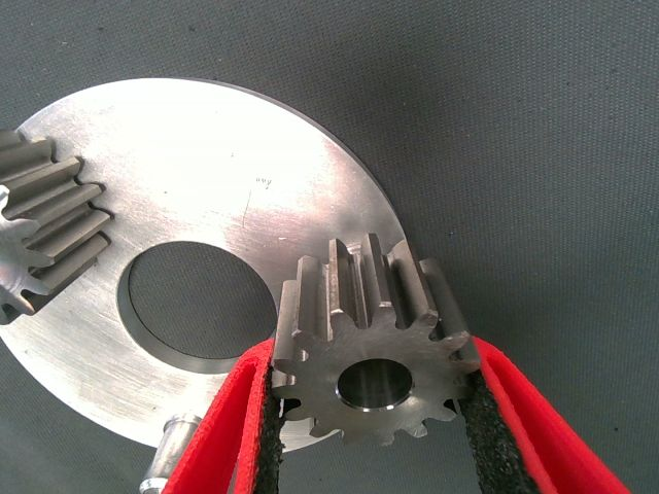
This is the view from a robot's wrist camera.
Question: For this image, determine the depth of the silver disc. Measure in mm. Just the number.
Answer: 105

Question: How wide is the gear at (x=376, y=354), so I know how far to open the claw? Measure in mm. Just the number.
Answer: 40

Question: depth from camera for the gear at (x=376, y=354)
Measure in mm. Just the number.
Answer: 76

